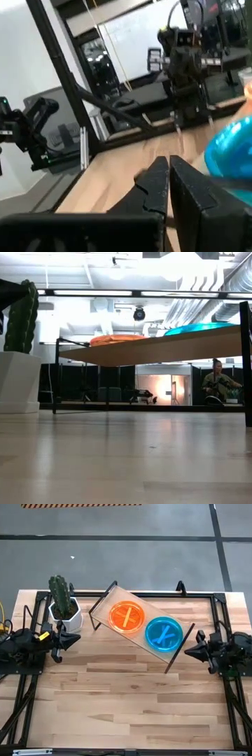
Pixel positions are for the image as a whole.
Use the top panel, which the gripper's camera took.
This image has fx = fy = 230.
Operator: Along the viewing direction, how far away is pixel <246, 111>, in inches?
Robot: About 12 in.
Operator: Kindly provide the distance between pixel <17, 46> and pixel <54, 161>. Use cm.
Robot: About 250 cm.
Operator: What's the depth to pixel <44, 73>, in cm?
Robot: About 303 cm.
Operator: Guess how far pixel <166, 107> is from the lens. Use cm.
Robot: About 112 cm.
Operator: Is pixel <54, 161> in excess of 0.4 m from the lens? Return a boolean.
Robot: True
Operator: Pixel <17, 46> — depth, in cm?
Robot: About 289 cm.
